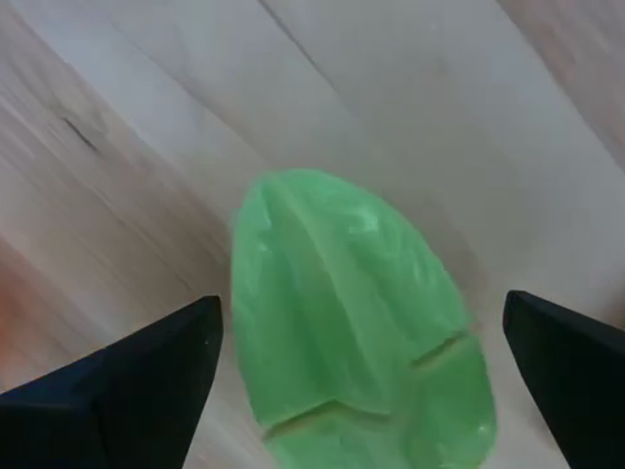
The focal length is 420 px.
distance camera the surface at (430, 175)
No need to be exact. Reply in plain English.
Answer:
0.11 m from the camera.
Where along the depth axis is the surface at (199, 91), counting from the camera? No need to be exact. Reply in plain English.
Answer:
Roughly 0.10 m from the viewpoint.
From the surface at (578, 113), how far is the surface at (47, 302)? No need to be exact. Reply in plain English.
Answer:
My estimate is 0.15 m.
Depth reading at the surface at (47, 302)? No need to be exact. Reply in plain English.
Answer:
The surface at (47, 302) sits about 0.11 m away.
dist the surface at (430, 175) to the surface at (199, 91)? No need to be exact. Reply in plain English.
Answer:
~0.06 m
